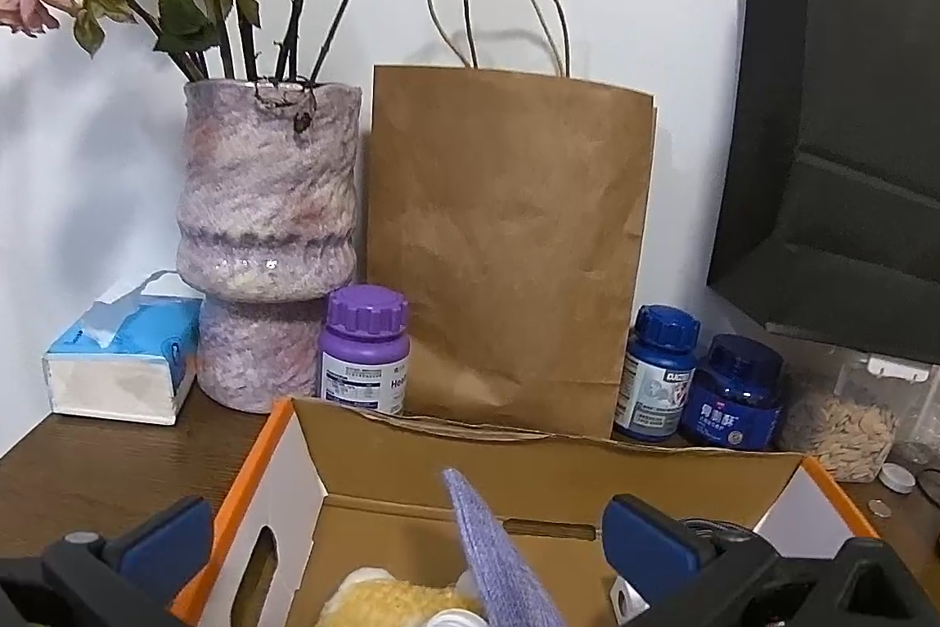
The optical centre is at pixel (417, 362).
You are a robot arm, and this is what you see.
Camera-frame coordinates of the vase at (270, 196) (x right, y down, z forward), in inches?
[-3.4, -3.8, 14.5]
